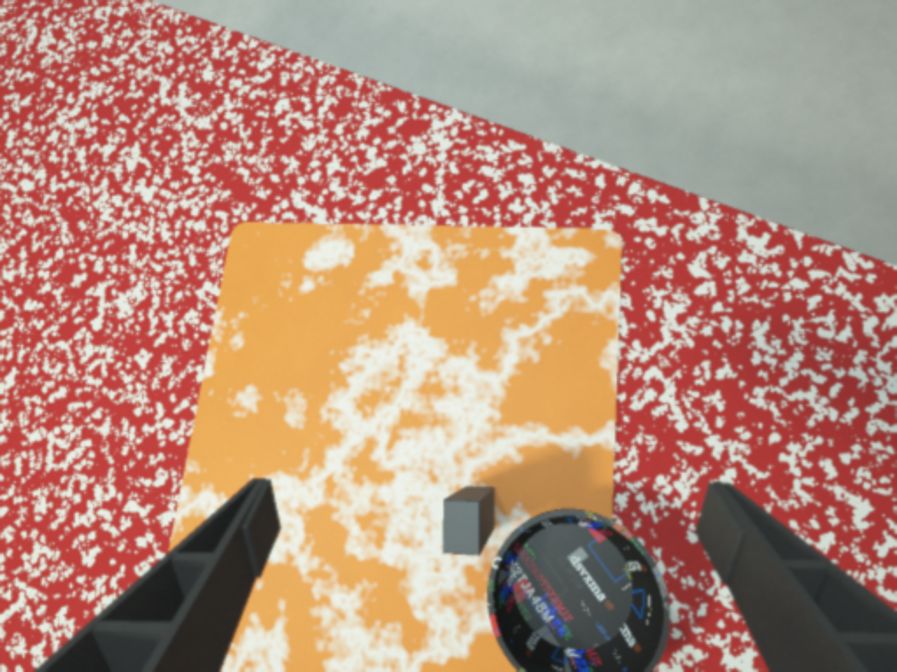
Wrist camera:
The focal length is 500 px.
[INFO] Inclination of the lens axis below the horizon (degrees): 74
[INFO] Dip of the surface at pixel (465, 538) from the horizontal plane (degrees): 0
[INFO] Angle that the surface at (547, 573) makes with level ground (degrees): 0
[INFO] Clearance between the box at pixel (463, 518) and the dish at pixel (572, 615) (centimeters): 0.7
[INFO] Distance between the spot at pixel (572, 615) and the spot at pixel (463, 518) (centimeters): 10.3
